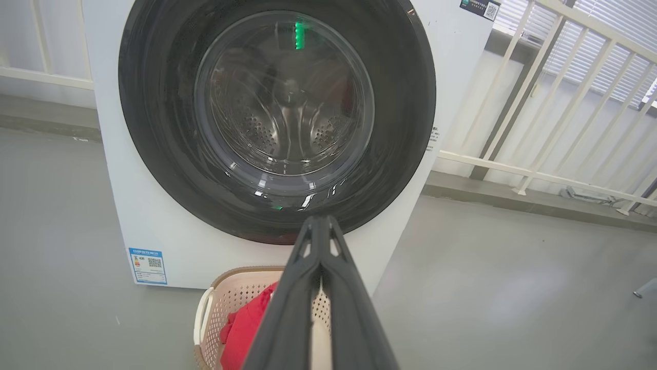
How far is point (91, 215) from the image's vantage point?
0.770 metres

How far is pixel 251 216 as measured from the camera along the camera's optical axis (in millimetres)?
487

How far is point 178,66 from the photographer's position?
0.361m

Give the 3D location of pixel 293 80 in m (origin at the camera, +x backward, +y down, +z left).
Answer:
(-0.433, -0.207, 0.064)

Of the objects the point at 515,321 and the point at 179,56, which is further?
the point at 515,321

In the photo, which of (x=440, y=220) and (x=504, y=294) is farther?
(x=440, y=220)

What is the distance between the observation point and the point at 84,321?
0.505 meters

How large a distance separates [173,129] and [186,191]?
0.109 m

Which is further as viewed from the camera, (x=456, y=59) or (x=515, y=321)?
(x=515, y=321)

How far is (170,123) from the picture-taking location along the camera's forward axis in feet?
1.280

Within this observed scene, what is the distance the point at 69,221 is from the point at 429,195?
1.616 m

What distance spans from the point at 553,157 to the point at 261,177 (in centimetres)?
210.2

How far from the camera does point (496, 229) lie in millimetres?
1326

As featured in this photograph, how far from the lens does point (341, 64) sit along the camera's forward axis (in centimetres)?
40.6

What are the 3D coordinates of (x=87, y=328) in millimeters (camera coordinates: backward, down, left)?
(-495, 268, 508)

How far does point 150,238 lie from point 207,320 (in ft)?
0.722

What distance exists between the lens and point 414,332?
67.1 cm

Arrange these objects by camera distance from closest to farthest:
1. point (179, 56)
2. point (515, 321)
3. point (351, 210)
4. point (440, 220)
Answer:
point (179, 56)
point (351, 210)
point (515, 321)
point (440, 220)

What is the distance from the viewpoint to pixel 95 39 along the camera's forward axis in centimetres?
33.5

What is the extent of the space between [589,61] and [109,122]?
7.415ft

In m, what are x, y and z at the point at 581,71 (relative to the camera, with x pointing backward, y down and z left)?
(-1.434, -0.780, -1.517)

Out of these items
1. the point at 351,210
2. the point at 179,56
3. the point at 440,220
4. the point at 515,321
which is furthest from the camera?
the point at 440,220

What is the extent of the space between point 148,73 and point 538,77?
1.978 m
